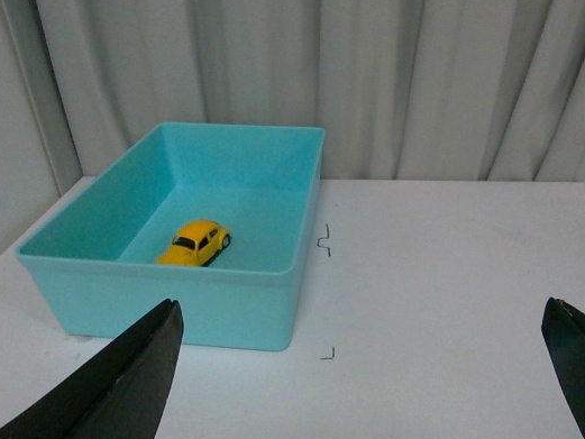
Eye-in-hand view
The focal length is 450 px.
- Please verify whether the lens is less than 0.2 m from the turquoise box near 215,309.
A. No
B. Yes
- A.
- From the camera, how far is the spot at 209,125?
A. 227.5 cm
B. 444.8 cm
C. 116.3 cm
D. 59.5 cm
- D.
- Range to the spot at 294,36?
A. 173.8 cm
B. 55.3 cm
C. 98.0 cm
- B.
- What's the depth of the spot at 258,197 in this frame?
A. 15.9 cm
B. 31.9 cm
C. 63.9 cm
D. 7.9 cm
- C.
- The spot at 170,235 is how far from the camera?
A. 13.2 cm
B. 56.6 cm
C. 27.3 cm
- B.
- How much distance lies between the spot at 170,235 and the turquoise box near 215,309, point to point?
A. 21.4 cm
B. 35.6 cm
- A.
